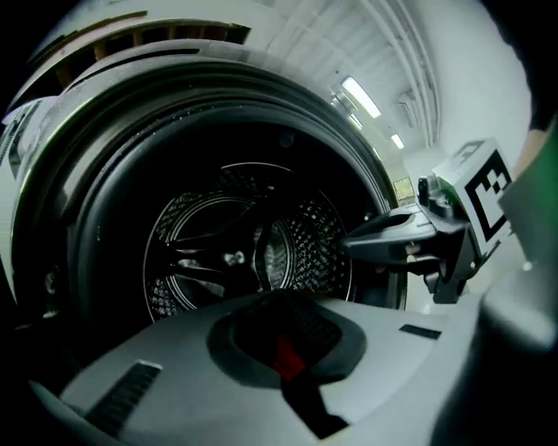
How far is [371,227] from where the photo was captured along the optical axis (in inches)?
6.05

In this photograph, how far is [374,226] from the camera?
0.153 meters

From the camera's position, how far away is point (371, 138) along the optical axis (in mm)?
2649

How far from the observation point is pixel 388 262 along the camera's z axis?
103 mm

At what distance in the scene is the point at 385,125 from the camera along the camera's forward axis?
6.913ft
